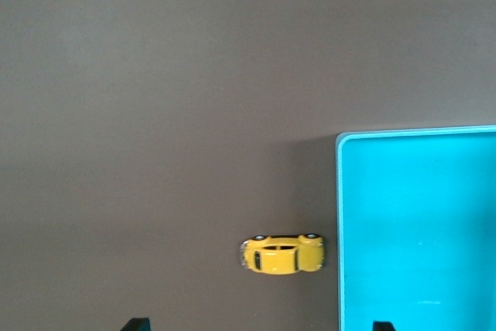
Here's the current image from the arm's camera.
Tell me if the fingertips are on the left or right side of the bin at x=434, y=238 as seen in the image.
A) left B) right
A
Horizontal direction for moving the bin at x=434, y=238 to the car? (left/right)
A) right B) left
B
